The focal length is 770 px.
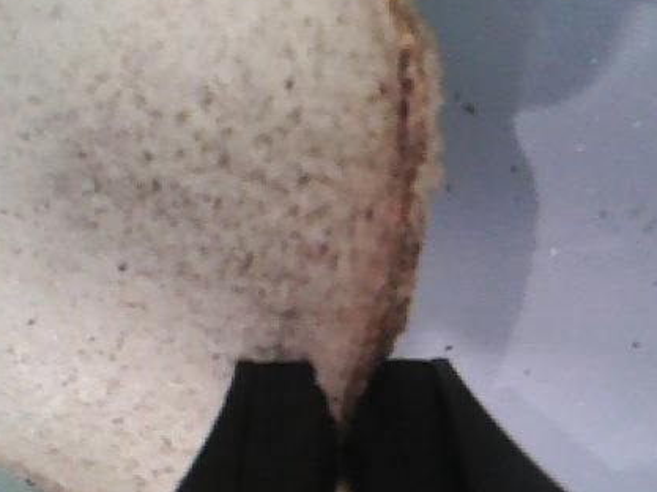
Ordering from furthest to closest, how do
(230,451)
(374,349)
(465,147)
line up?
(465,147) → (374,349) → (230,451)

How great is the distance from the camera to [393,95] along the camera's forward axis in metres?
0.104

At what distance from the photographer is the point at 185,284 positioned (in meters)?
0.130

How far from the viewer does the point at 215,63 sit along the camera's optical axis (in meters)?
0.114

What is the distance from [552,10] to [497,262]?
4.4 cm

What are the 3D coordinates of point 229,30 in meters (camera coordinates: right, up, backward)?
(-0.014, 0.031, -0.111)

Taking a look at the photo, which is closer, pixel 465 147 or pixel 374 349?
pixel 374 349

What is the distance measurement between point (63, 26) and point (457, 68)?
6.5cm

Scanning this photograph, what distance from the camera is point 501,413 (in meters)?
0.146

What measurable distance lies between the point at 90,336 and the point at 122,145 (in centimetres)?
3.9

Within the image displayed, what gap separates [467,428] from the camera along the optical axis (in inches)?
3.67

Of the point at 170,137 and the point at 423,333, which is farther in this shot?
the point at 423,333

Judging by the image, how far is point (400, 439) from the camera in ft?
0.315

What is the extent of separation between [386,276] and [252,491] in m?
0.038

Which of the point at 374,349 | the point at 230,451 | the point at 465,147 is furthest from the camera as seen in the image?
the point at 465,147

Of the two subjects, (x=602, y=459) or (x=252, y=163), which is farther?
(x=602, y=459)

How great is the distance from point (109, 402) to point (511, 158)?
8.7 centimetres

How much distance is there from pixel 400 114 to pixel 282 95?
18 mm

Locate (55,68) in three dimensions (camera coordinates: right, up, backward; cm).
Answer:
(-4.5, 3.0, -12.8)

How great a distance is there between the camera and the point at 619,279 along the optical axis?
12.8cm

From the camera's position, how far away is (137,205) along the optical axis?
130 mm

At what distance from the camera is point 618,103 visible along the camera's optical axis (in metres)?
0.120

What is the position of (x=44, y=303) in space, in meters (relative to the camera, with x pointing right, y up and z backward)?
(-0.053, -0.011, -0.146)
